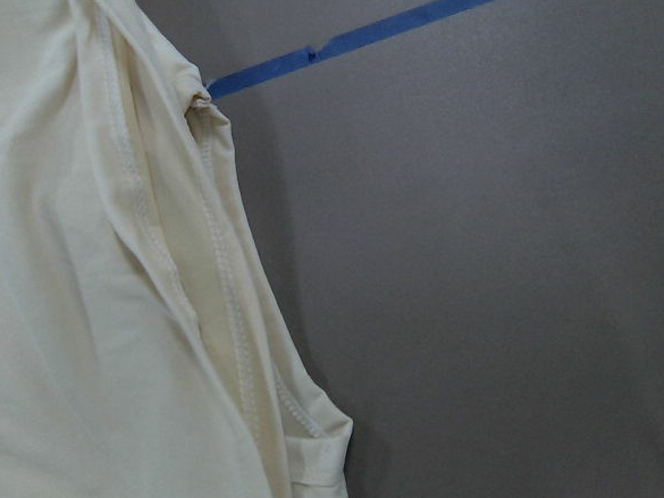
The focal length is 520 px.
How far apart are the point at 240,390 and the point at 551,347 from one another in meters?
0.13

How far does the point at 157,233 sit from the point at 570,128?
194 millimetres

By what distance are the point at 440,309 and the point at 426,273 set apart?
16 millimetres

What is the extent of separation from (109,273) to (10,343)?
0.06 m

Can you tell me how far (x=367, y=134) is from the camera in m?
0.25

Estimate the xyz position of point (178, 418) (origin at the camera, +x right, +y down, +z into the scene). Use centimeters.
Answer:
(-6.7, 7.4, 23.0)

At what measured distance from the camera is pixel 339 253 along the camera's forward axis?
239 mm

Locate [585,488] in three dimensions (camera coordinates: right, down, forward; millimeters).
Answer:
(98, 93, 203)

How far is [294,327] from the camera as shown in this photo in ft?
0.78

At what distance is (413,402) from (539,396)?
2.00 inches

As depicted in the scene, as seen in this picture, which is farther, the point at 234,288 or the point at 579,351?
the point at 234,288

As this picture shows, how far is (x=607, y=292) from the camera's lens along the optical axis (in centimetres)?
21.5

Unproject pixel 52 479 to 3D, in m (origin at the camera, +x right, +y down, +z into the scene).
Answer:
(-0.127, 0.105, 0.237)

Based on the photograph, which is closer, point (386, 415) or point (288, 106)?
point (386, 415)

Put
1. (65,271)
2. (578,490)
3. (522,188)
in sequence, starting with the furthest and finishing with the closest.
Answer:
(65,271) → (522,188) → (578,490)

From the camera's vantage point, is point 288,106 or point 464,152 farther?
point 288,106

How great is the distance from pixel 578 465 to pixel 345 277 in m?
0.12

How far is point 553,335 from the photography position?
21.6cm

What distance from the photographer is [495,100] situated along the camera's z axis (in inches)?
9.36

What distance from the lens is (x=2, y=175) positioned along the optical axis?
27.5cm

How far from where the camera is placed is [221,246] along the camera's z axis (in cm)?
24.5

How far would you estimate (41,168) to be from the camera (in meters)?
0.27

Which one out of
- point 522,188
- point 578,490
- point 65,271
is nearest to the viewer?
point 578,490
